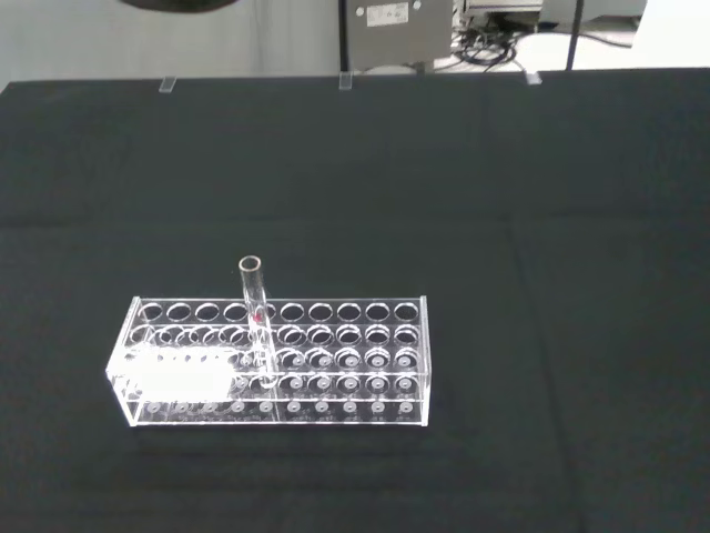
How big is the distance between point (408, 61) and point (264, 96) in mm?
1227

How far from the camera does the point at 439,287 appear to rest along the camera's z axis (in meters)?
0.68

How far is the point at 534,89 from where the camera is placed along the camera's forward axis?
0.97 m

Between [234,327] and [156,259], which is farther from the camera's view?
[156,259]

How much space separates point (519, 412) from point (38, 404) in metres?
0.41

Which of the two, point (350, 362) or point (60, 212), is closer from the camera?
point (350, 362)

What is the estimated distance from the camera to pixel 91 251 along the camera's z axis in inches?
28.91

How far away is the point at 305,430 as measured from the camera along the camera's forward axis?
1.854 feet

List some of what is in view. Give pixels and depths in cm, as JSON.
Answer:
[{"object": "rack", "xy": [277, 360], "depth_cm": 55.7}, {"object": "test tube", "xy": [254, 305], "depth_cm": 51.6}]

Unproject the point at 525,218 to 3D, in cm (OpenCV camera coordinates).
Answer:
(18.7, -5.6, 76.2)

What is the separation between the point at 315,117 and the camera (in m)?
0.93

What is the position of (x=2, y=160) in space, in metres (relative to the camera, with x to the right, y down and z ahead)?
(-0.449, -0.136, 0.865)

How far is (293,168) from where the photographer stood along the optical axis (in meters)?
0.84

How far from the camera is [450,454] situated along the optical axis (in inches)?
21.53

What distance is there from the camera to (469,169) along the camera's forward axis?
2.724ft

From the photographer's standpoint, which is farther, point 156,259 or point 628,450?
point 156,259

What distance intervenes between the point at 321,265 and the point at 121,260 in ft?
0.70

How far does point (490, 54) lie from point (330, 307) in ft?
7.35
